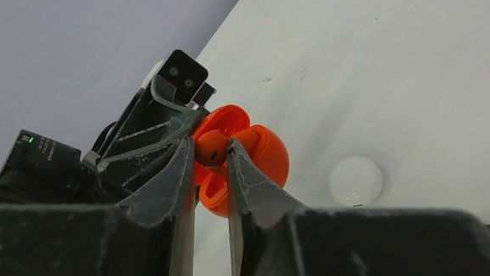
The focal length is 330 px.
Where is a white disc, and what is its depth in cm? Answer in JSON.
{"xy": [356, 179], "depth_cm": 30.6}
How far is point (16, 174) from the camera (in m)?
0.25
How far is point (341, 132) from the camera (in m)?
0.37
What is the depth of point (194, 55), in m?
0.80
